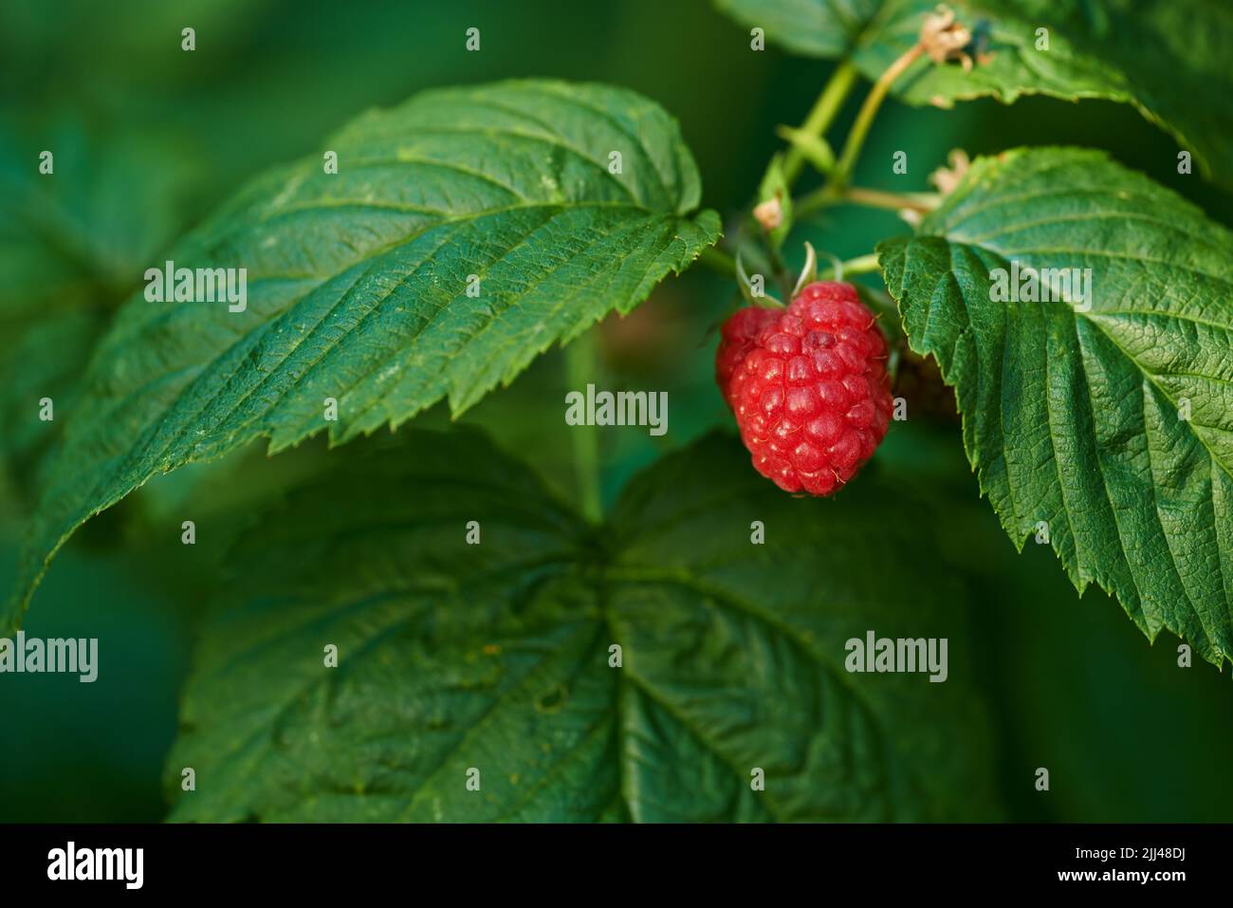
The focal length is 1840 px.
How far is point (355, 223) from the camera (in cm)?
19.6
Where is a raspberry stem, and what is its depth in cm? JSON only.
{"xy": [871, 114], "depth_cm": 21.3}
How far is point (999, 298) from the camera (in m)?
0.187
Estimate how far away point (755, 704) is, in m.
0.209
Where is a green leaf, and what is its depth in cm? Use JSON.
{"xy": [555, 636], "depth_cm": 21.0}
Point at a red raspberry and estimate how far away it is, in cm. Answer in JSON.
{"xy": [806, 387], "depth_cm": 18.0}
